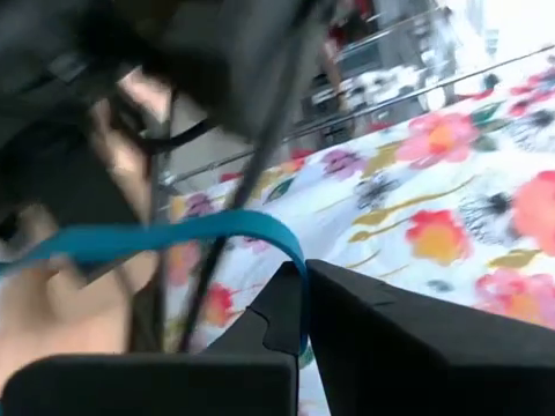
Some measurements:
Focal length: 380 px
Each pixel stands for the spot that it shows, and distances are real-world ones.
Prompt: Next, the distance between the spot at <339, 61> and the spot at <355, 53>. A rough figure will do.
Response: Approximately 160 mm.

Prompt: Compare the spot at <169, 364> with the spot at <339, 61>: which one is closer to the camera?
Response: The spot at <169, 364>.

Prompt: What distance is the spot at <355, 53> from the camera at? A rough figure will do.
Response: Approximately 3469 mm.

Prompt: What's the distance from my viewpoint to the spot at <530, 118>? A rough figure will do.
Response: Approximately 1267 mm.

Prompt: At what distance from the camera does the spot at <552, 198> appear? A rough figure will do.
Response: Approximately 1121 mm.

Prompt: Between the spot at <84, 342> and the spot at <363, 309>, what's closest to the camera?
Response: The spot at <363, 309>.

